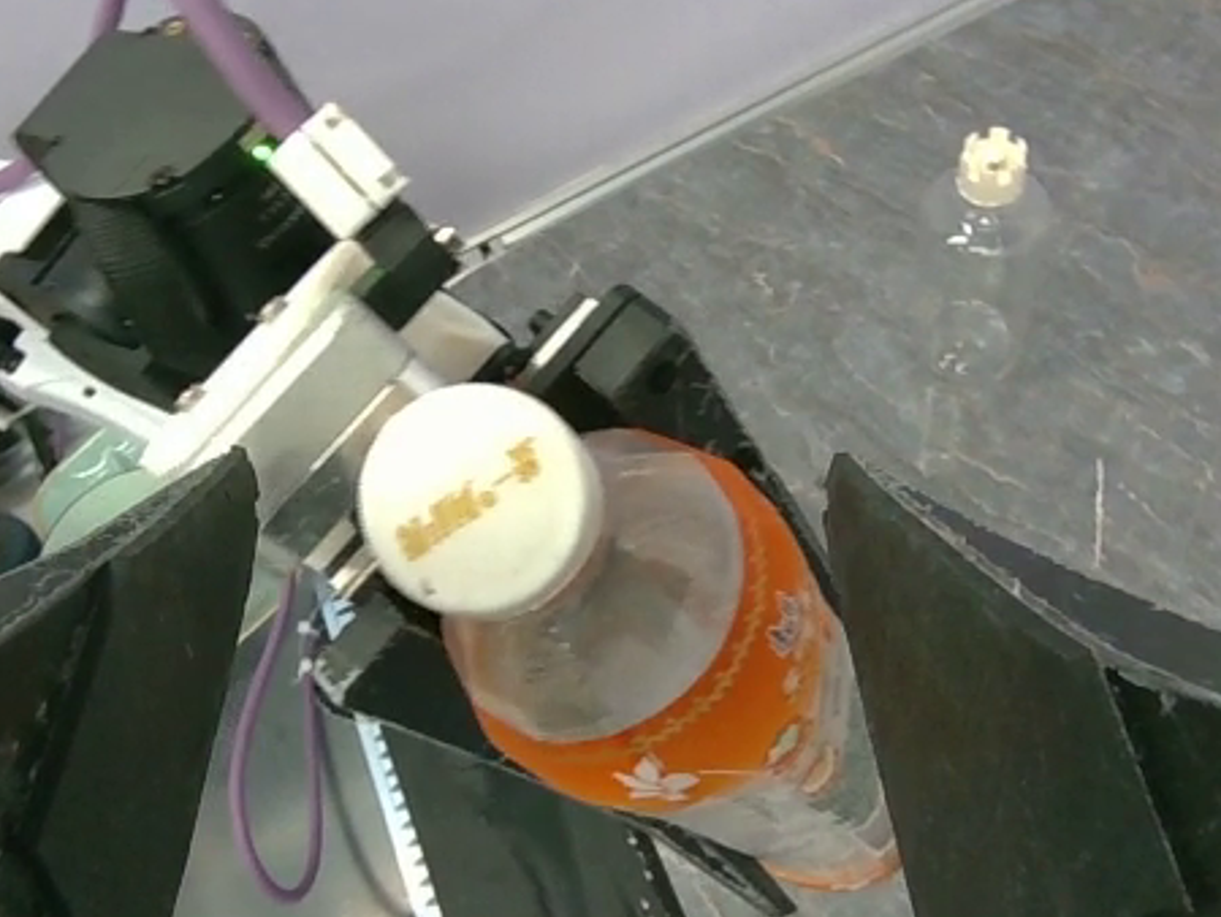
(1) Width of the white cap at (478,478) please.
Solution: 0.030 meters.
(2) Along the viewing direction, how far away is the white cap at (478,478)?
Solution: 0.132 meters.
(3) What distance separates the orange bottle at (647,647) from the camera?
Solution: 0.151 meters.
